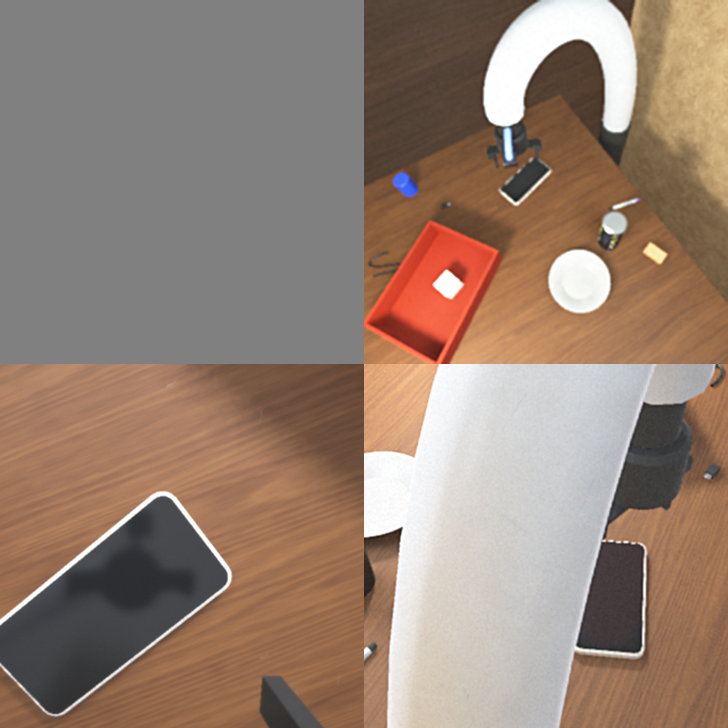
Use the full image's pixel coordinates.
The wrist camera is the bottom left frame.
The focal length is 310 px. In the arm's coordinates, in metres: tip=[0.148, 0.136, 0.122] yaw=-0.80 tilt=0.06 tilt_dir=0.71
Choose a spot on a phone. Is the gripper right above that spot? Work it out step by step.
Phone: at (108, 605)
Spot straight below the gripper: (124, 618)
Gap right in the picture ≈ -0.010 m
Gap up in the picture ≈ 0.008 m
Picture right, in the arm's axes = (cos(yaw), sin(yaw)) = (cos(-0.80), sin(-0.80)) = (0.697, -0.717)
Picture up, in the arm's axes = (-sin(yaw), cos(yaw)) = (0.717, 0.697)
Move = gap right · picture right + gap up · picture up = -0.010 · (0.697, -0.717) + 0.008 · (0.717, 0.697) = (-0.001, 0.013) m
Goal = tip + move = (0.148, 0.136) + (-0.001, 0.013) = (0.147, 0.149) m
Length of the move = √((-0.001)² + 0.013²) = 0.013 m
Lined up (within 0.02 m)? 0.013 < 0.02, so yes
